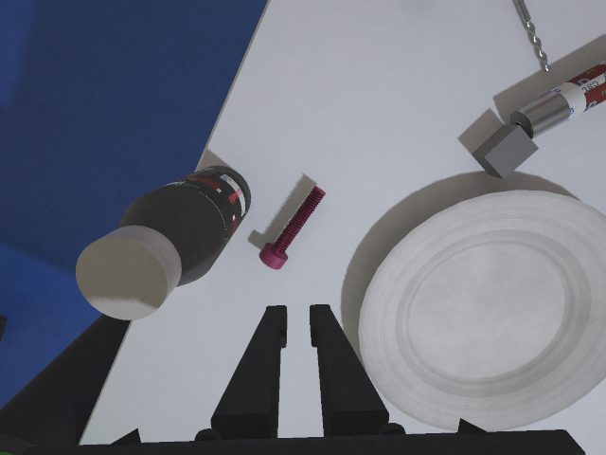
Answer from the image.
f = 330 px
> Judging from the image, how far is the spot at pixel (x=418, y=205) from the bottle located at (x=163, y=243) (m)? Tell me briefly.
Around 0.177 m.
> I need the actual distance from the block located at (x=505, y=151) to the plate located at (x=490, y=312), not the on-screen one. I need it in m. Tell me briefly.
I get 0.123 m.
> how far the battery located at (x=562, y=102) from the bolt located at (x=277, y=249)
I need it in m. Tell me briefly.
Approximately 0.193 m.
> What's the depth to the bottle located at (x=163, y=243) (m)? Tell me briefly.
The depth is 0.114 m.
